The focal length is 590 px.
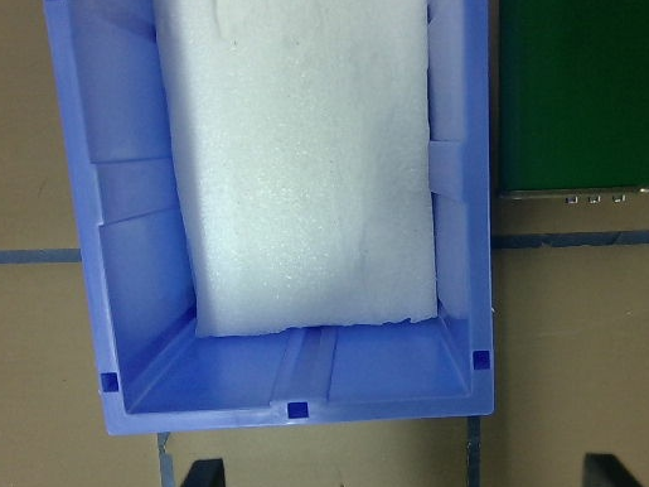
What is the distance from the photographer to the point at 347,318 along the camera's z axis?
0.407m

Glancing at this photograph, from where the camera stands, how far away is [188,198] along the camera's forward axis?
1.306 feet

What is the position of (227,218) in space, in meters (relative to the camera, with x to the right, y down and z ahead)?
(-0.065, -0.016, 0.400)

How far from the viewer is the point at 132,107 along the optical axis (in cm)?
35.5

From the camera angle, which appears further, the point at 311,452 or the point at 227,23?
the point at 311,452

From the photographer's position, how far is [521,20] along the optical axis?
1.095 ft

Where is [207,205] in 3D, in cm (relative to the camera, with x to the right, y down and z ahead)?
(-7.8, -2.6, 39.9)

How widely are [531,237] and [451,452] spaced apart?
0.179 metres

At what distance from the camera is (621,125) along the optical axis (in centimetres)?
33.7

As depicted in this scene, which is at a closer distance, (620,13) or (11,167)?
(620,13)

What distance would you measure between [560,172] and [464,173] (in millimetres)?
91

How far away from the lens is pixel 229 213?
0.400 m

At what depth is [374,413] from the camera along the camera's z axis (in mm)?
307

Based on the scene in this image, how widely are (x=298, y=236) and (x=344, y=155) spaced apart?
0.206 feet

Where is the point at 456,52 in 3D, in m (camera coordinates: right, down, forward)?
(0.067, -0.097, 0.296)

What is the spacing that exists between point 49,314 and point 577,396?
40.8 cm

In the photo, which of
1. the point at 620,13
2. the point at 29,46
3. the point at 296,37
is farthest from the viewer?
the point at 29,46

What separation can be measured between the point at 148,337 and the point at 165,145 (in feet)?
0.415

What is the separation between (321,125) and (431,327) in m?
0.153

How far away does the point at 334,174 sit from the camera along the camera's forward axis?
39.2cm

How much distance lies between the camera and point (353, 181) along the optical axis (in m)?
0.392

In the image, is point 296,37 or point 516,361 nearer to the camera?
point 296,37

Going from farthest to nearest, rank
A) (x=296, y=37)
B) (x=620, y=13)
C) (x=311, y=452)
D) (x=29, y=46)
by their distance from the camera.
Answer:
(x=311, y=452), (x=29, y=46), (x=296, y=37), (x=620, y=13)
